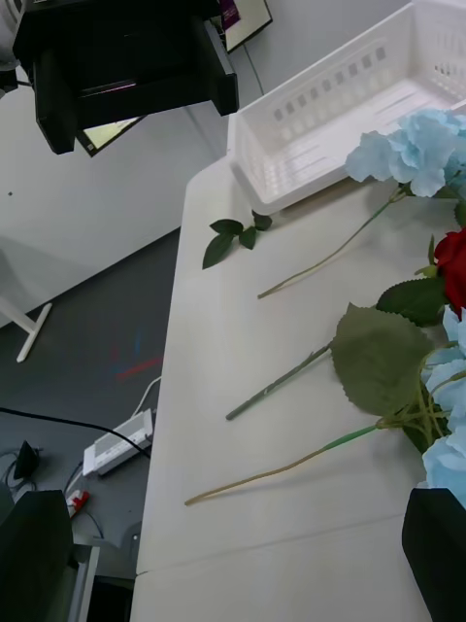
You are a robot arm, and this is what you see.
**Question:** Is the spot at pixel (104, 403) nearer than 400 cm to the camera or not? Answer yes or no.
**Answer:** yes

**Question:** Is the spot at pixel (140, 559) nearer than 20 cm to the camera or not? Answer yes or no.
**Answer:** no

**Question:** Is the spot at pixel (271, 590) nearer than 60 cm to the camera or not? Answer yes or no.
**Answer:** yes

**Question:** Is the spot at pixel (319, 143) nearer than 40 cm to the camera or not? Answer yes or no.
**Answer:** no

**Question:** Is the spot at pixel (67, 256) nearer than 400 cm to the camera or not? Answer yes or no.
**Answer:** yes

